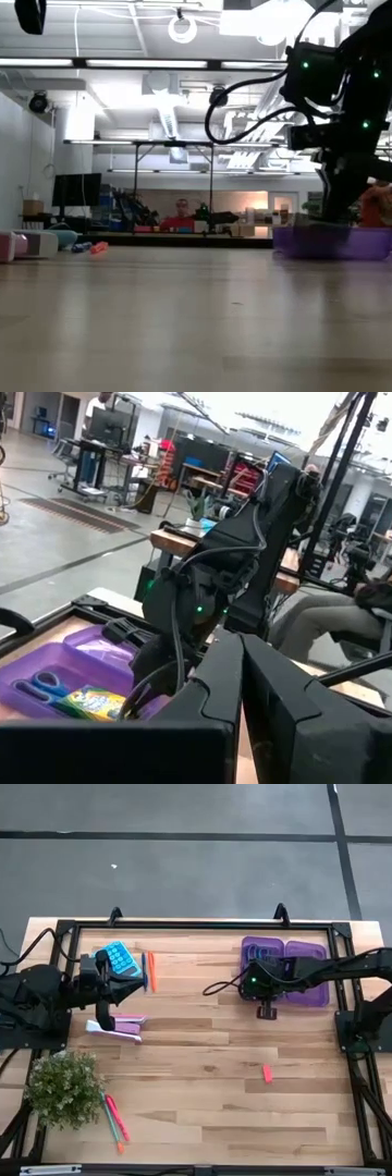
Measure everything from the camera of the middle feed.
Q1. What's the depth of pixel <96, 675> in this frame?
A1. 586 mm

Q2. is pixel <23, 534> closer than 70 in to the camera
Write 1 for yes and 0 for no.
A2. 0

